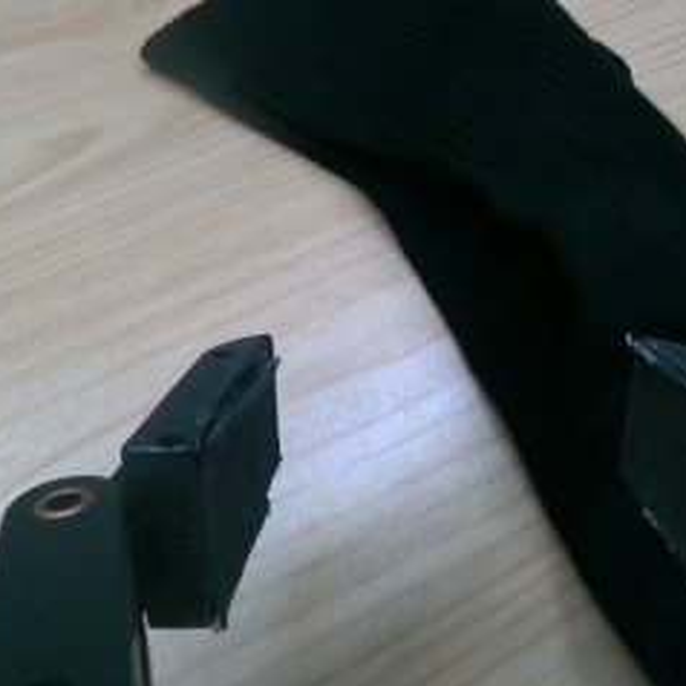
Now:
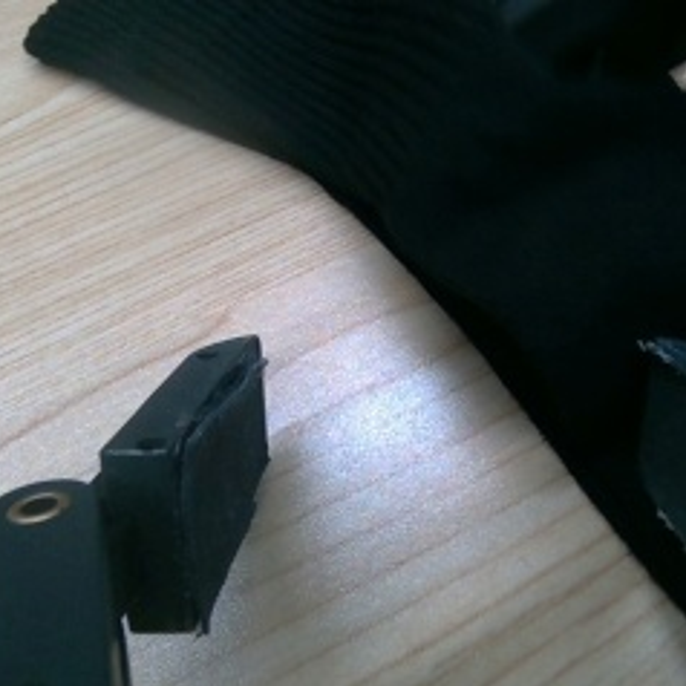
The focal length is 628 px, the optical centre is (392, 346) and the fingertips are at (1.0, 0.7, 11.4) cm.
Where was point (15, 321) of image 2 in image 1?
[34, 368]
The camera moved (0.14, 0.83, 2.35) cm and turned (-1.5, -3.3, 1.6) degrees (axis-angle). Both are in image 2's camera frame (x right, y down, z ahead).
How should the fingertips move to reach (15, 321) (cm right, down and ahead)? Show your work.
In image 1: (34, 368)
Lens distortion: small
With the camera's turn undone = (34, 368) rotated by (1.5, 3.3, -1.6) degrees = (81, 360)
Parallax in x = 81 − 15 = 66 px
Pixels from centre = 81 − 392 = -311 px
Depth = (focal length × move right − pixels from centre × move ahead) ÷ parallax = (628 × 0.14 − (-311) × 2.35) ÷ 66 = (87.92 − (-730.85)) ÷ 66 = 818.77 ÷ 66 = 12.4 cm
Right of the camera = (x − centre x) × depth ÷ focal length = (15 − 392) × 12.4 ÷ 628 = -7.4 cm
Down from the camera = (y − centre y) × depth ÷ focal length = (321 − 346) × 12.4 ÷ 628 = -0.5 cm
From the fingertips = (right, down, depth) − fingertips = (-7.4, -0.5, 12.4) − (1.0, 0.7, 11.4) = (-8.4, -1.2, 1.0) cm
If I closed now, would that point be between the fingertips? no
